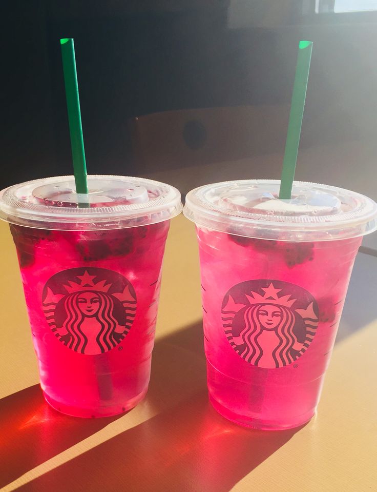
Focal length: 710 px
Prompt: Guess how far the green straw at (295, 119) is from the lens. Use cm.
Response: 37.4 cm

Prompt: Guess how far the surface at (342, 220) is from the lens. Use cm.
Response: 36.2 cm

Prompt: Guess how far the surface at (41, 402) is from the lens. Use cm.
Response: 41.7 cm

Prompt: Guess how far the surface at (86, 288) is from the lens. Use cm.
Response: 37.9 cm

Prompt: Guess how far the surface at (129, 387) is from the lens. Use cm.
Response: 41.3 cm

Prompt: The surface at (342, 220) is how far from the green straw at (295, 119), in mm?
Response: 59 mm

